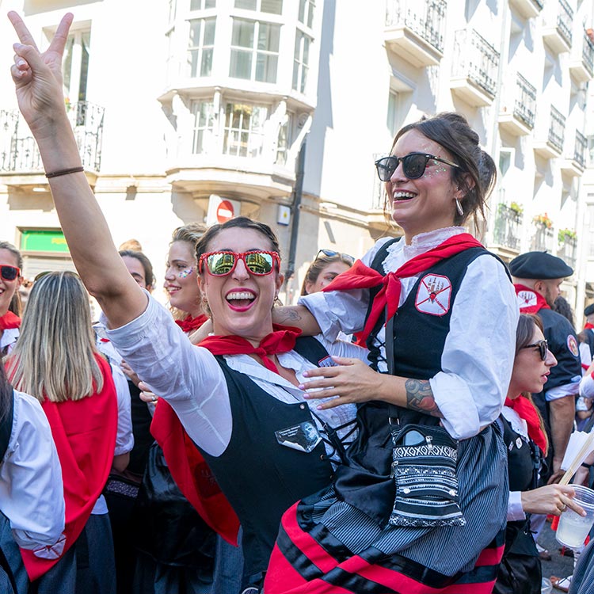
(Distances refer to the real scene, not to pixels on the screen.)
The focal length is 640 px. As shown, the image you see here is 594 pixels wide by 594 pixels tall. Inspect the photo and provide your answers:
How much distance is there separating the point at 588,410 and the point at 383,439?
514 centimetres

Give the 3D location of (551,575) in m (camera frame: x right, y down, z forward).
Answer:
(2.00, 2.19, 5.07)

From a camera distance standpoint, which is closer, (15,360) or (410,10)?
(15,360)

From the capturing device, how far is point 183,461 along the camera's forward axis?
2.15 metres

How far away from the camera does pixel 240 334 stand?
7.22 ft

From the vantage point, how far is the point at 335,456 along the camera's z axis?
2.04 metres

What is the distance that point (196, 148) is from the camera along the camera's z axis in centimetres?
1220

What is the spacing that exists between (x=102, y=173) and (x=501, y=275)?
40.6ft

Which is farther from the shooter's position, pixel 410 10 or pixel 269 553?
pixel 410 10

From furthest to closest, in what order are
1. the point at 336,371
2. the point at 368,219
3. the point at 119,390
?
the point at 368,219 > the point at 119,390 > the point at 336,371

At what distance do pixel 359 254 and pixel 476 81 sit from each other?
230 inches

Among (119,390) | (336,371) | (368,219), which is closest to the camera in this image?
(336,371)

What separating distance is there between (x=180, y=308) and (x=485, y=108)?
54.2ft

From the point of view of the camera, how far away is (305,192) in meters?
12.9

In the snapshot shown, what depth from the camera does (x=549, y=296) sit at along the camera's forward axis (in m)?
5.32

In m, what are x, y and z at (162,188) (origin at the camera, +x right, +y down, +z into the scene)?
(-2.62, -2.12, 12.57)

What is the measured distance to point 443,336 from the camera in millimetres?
1877

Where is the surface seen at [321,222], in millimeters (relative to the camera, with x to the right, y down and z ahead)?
(505, -1548, 13484)

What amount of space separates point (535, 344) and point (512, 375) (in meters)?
0.20

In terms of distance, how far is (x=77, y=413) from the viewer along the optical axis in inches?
116

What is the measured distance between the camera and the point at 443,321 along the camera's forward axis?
1.88 meters

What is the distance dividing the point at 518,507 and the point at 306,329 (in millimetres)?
1048

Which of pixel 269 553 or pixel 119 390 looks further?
pixel 119 390
